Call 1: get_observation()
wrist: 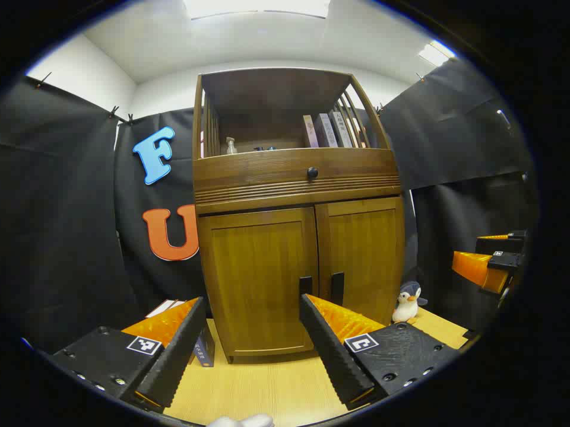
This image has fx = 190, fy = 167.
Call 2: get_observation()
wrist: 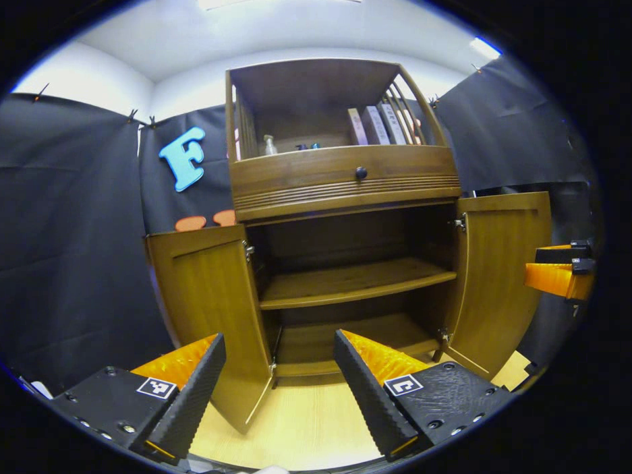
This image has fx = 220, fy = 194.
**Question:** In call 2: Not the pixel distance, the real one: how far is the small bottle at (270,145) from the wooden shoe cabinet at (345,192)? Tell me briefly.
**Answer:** Just about 50.2 cm.

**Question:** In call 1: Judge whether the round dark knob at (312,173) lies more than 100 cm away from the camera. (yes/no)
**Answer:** no

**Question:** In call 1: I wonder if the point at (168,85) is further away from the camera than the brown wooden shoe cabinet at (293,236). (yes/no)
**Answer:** yes

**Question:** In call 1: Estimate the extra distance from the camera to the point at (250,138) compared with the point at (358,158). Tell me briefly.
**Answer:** Just about 36.2 cm.

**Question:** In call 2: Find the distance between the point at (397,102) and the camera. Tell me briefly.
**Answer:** 58.2 cm from the camera.

